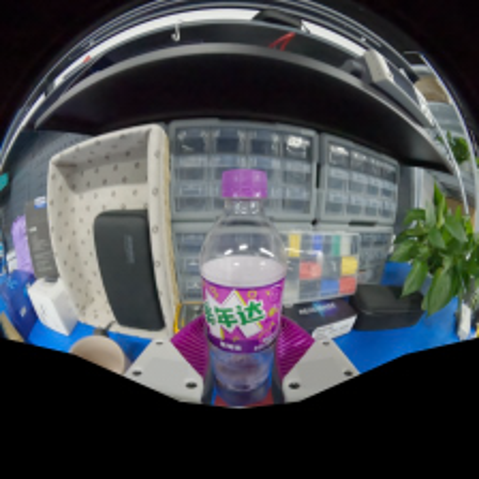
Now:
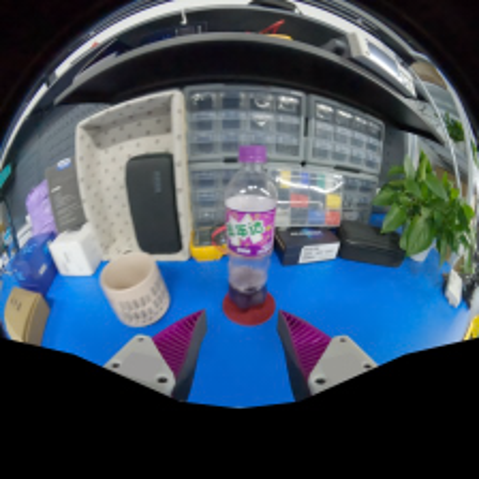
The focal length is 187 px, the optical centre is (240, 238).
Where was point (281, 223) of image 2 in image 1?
[288, 300]
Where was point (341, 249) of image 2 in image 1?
[357, 321]
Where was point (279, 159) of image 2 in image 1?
[285, 218]
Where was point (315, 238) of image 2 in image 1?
[328, 315]
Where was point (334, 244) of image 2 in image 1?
[350, 319]
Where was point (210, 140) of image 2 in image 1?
[200, 193]
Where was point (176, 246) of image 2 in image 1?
[158, 324]
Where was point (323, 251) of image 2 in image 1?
[338, 328]
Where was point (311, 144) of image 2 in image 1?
[324, 197]
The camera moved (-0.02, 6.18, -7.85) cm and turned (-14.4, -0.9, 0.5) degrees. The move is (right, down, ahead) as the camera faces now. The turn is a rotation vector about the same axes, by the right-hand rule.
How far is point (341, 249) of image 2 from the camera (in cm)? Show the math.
Same point in image 1: (357, 321)
Lens distortion: too large to triangulate
Depth by eye ≈ 39.3 cm
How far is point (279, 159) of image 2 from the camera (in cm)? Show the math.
Same point in image 1: (285, 218)
Lens distortion: too large to triangulate
Depth by eye ≈ 40.4 cm
